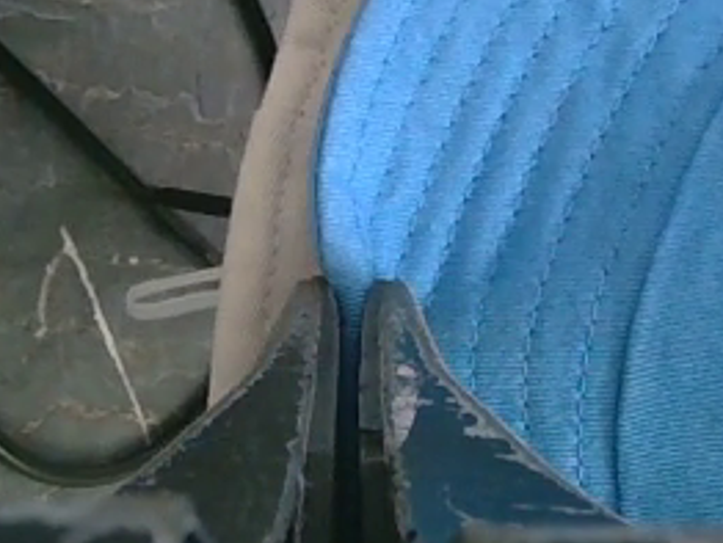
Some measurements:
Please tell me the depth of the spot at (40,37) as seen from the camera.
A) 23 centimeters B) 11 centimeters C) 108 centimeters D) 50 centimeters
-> A
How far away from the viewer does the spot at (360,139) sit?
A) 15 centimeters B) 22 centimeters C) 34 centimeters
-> A
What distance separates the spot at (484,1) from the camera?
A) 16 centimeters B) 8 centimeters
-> A
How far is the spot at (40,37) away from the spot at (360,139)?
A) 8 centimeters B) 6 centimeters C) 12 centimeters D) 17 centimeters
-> C
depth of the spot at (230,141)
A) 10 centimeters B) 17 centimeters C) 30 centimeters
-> C
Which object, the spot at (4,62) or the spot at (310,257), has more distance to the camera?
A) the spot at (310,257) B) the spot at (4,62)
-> B
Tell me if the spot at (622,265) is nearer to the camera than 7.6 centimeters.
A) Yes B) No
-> B
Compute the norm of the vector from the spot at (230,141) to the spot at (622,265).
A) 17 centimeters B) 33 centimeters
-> A
